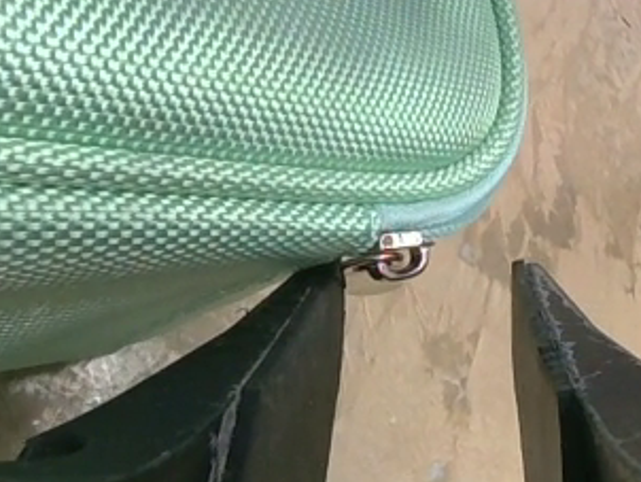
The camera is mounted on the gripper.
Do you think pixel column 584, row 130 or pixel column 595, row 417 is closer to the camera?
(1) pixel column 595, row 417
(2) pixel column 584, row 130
(1) pixel column 595, row 417
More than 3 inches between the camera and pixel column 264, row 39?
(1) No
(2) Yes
(2) Yes
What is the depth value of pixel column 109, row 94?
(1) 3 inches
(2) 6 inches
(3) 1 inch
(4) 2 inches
(1) 3 inches
